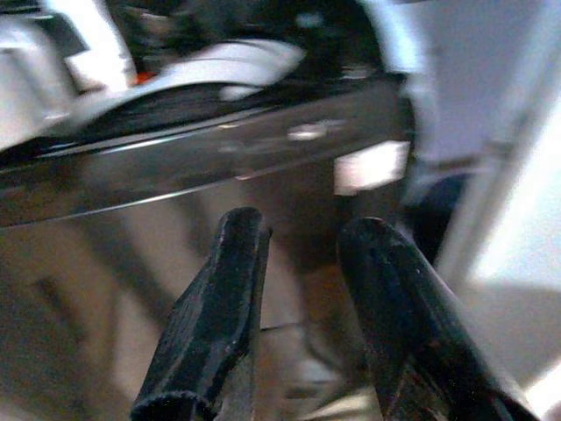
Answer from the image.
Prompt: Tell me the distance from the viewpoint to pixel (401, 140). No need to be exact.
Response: 0.31 m

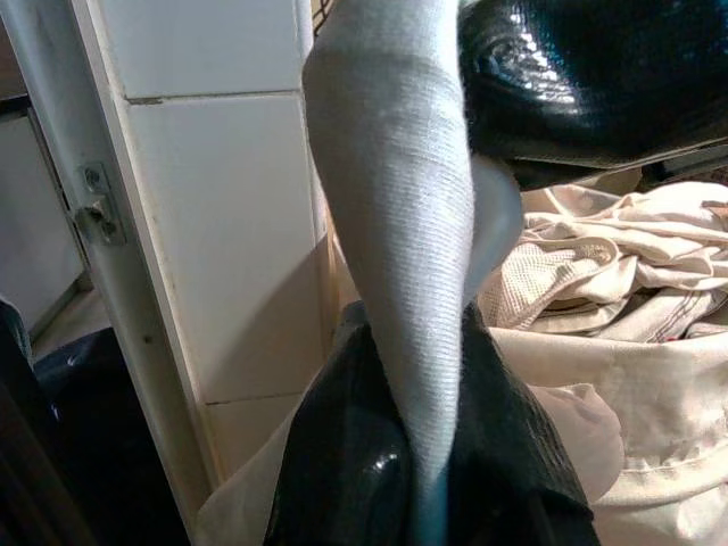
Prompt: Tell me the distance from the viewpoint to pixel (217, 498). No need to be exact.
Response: 0.10 m

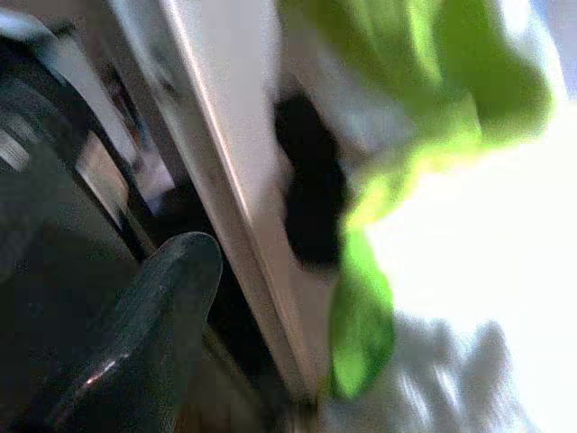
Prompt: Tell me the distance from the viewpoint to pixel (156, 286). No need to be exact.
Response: 0.07 m

